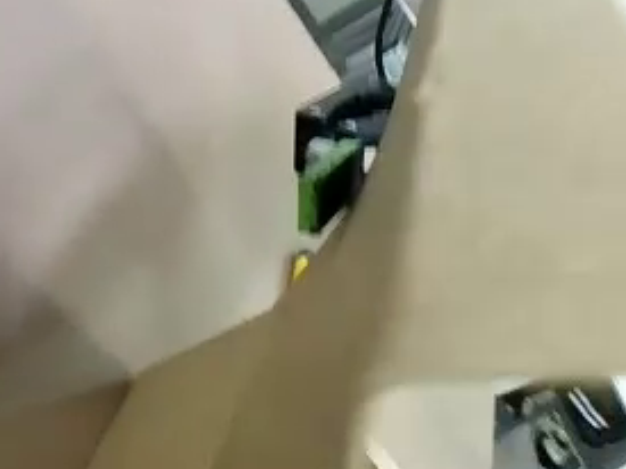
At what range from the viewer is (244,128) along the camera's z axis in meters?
0.568

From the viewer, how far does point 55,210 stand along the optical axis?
1.230ft

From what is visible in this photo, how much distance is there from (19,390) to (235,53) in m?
0.359

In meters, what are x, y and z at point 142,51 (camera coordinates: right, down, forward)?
(-0.105, -0.115, 0.498)

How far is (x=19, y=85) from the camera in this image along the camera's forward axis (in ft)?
1.275

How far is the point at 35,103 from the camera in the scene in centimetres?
39.2

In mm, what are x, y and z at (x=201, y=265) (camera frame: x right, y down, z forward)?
(-62, 16, 456)

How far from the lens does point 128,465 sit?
298mm

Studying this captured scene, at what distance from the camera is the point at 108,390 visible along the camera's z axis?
0.355 meters

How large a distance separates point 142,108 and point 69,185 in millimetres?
96

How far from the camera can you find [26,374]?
0.319m

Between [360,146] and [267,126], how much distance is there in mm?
303

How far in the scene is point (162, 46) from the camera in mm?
521

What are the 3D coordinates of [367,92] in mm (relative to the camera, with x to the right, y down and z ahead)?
(23, -60, 344)

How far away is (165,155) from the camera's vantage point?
47.2 cm

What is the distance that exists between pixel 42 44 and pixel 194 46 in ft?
0.516

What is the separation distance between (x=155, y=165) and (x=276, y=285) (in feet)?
0.369
